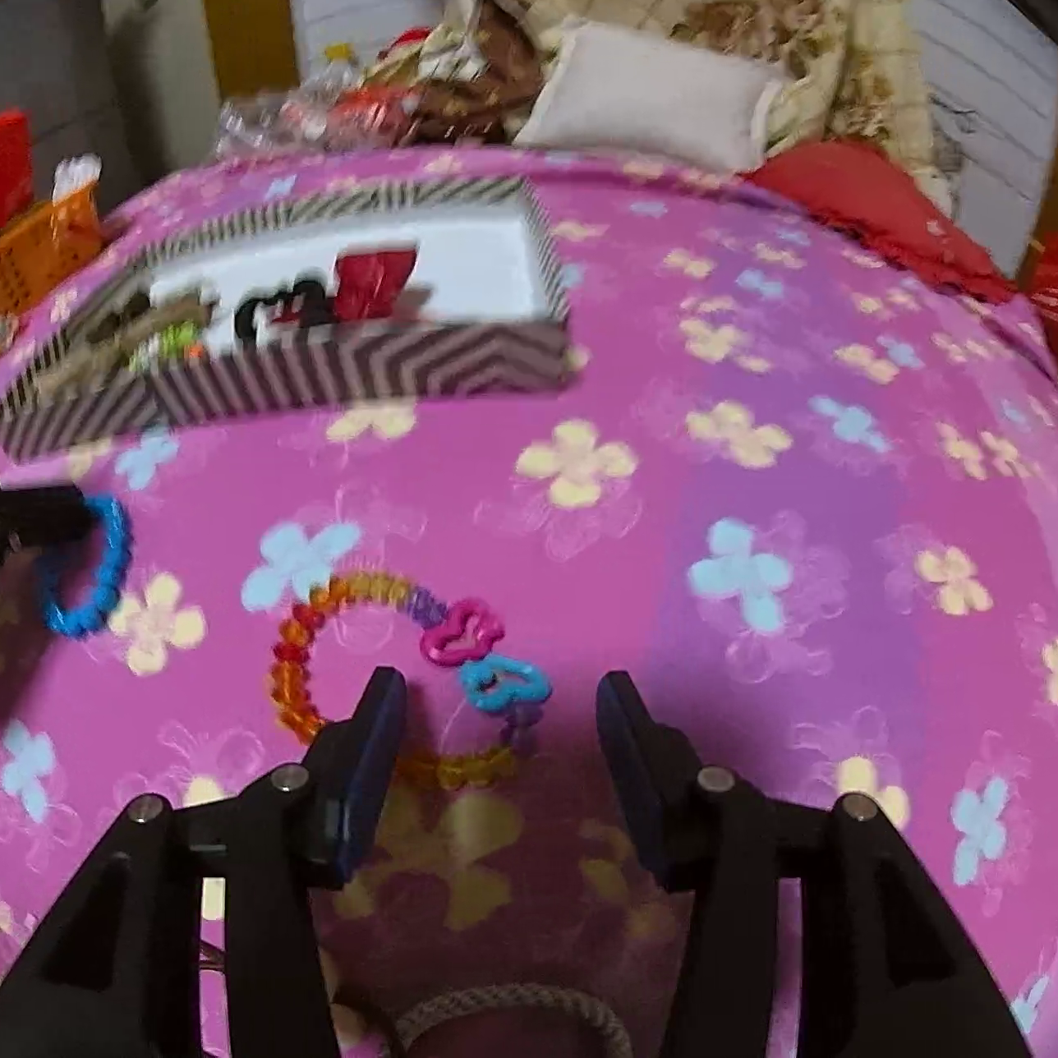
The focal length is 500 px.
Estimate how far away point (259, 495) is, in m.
0.173
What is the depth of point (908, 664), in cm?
12.6
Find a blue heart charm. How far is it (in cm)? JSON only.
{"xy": [493, 681], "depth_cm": 13.2}
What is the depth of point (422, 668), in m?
0.136
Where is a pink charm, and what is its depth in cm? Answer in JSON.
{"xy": [470, 622], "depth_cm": 14.3}
